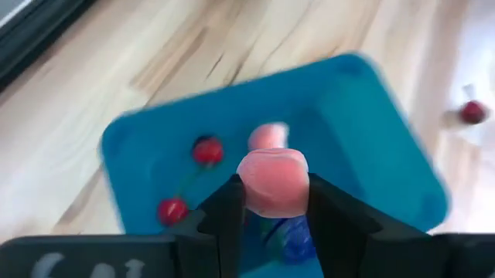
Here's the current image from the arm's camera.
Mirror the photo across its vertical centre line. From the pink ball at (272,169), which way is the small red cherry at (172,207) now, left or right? right
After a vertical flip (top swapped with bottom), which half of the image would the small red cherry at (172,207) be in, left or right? left
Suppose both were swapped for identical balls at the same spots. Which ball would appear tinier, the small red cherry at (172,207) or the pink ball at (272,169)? the small red cherry
